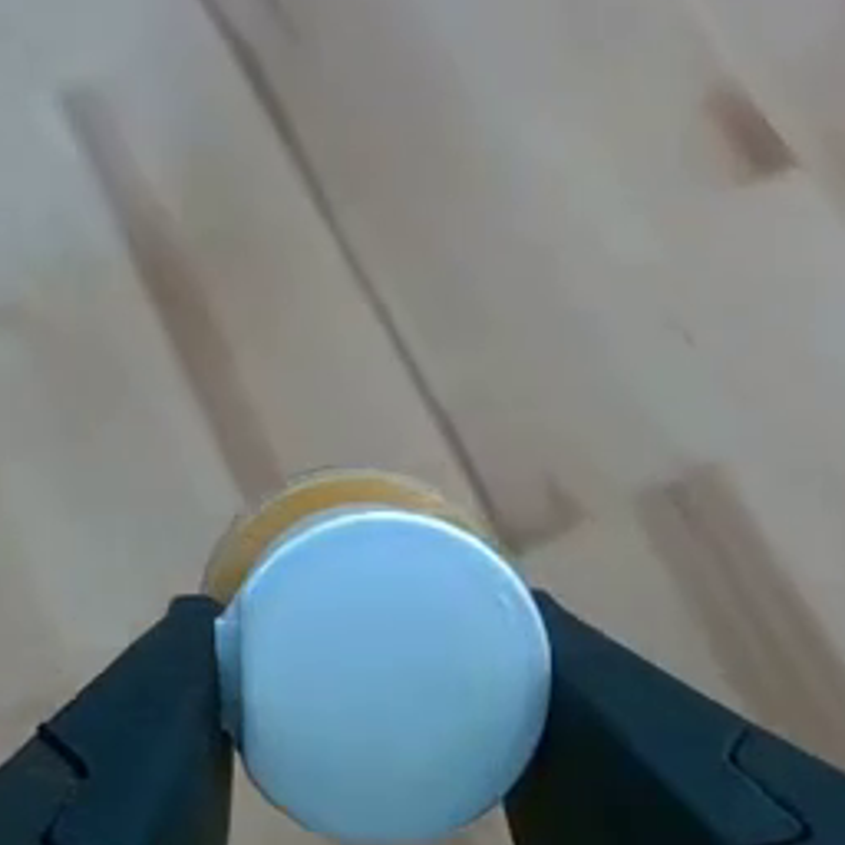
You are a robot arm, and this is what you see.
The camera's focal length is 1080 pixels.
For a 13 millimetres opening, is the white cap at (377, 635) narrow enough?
no
